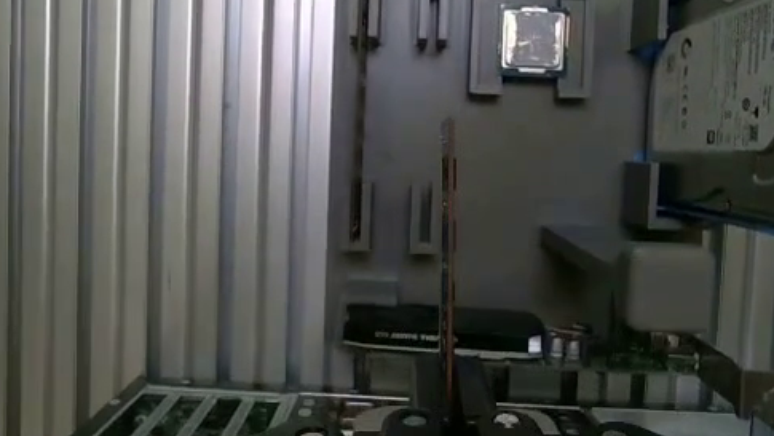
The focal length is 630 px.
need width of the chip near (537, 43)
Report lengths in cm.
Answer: 3.5
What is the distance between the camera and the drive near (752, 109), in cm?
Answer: 24.4
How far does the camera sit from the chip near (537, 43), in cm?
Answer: 32.8
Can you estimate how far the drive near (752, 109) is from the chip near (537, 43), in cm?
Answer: 11.6
